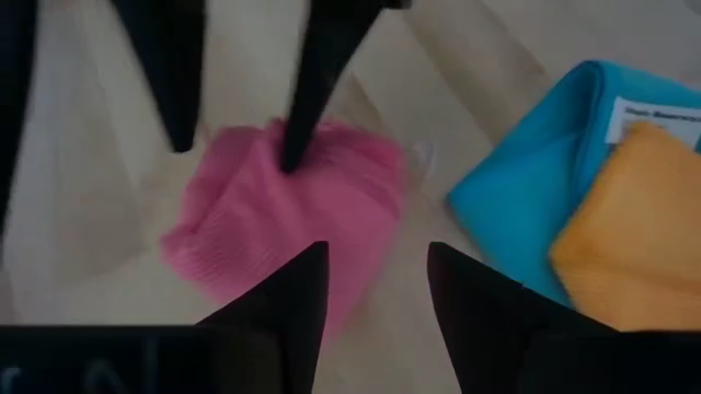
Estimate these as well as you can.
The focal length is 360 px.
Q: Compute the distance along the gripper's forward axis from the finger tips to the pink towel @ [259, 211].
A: 2.4 cm
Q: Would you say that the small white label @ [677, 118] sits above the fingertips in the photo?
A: Yes
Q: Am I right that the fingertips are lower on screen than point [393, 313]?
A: No
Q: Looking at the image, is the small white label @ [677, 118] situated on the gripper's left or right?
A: Right
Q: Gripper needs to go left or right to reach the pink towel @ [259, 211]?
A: Left
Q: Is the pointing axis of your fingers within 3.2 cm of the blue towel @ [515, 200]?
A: No
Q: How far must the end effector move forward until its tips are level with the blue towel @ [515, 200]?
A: 4.9 cm
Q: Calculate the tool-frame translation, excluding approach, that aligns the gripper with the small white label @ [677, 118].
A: Right: 12.7 cm, up: 3.7 cm
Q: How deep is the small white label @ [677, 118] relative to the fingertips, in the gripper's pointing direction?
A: 5.6 cm
